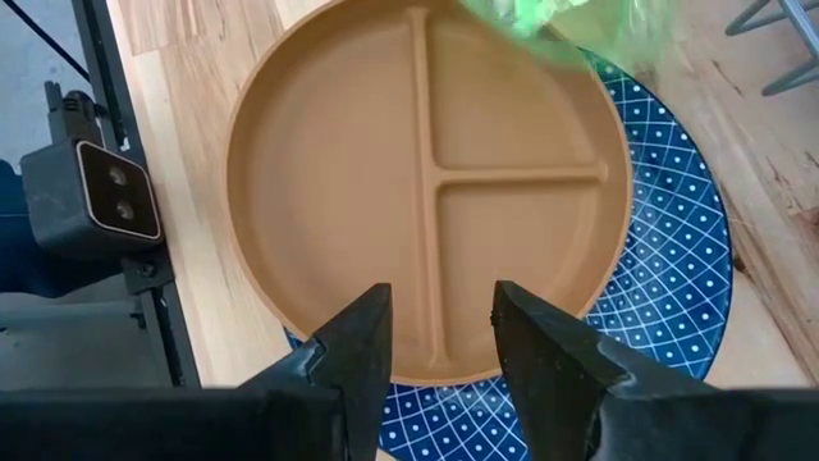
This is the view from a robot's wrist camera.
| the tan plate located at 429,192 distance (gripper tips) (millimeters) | 87 |
